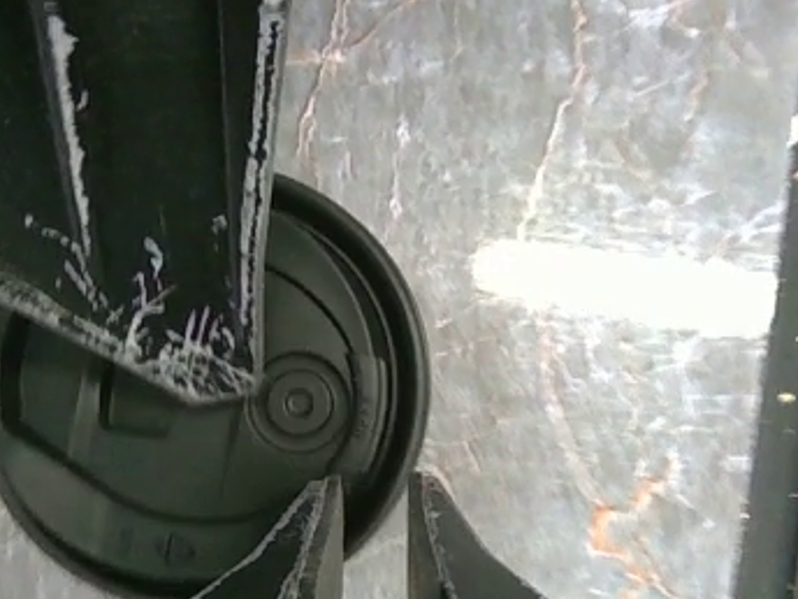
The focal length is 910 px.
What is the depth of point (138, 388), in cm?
16.1
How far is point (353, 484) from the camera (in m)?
0.162
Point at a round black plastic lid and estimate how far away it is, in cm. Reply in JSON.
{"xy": [144, 488], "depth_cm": 16.3}
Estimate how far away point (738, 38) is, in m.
0.264
